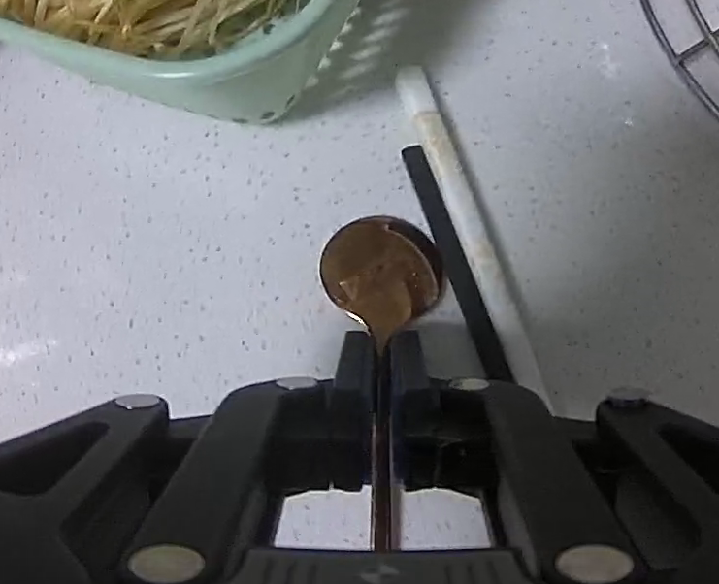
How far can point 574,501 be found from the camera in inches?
2.93

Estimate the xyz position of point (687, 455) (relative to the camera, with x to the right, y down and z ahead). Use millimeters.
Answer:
(41, 22, 85)

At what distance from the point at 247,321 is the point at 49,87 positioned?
10.7 centimetres

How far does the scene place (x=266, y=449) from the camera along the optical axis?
0.293 feet

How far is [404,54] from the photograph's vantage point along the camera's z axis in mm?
207

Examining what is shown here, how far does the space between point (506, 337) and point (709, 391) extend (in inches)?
2.20

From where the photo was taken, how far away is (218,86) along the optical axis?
0.505 ft

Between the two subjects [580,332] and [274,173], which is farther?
[274,173]

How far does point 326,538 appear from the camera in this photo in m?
0.172

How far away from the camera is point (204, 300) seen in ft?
0.631

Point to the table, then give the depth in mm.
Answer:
(46,251), 201 mm

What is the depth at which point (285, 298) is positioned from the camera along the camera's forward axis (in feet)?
0.624

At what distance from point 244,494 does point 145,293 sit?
12.8 centimetres

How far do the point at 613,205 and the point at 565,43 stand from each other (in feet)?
0.176

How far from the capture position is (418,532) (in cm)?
16.9

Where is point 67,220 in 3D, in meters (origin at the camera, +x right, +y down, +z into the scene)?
(-0.086, -0.019, 0.203)

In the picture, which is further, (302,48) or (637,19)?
(637,19)

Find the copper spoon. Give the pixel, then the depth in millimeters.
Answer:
(382,273), 181 millimeters

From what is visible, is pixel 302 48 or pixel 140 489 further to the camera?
pixel 302 48
